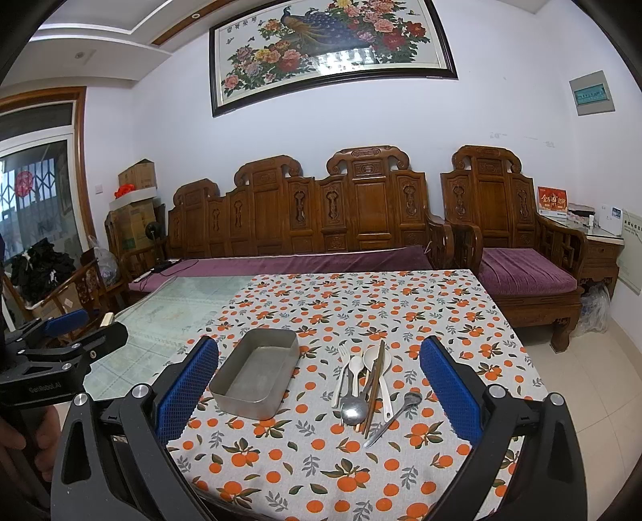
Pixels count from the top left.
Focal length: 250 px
- Let me know whether the spot at (174, 253) is farther from the camera than 300 centimeters.
= no
- Of the two, the spot at (450, 184) and the spot at (376, 421), which is closest to the camera?
= spot at (376, 421)
- Determine the distance from the spot at (376, 421) to the spot at (174, 253). Answer in centimeters. A rough figure will do. Leave out the unit.
= 218
- Of the spot at (277, 430) and the spot at (440, 150), which has the smaller depth?
= spot at (277, 430)
- What's the camera depth reading for the spot at (478, 188), in centimeters? A rough figure will do. Leave out the unit.
= 125
- What distance is the spot at (382, 307) from the camera at, in centimeters? A rough figure will do. Leave out the unit.
= 66
